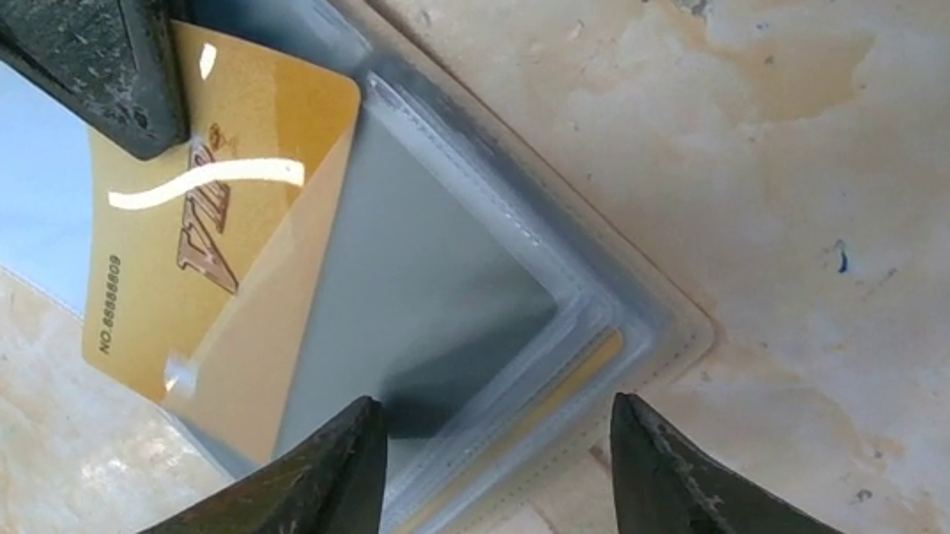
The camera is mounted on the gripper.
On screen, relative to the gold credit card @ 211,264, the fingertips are lower.
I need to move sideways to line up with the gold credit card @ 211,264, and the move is 0.057 m to the left.
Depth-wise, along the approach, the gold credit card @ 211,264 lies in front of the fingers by 0.024 m.
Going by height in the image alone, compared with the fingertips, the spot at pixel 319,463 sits lower.
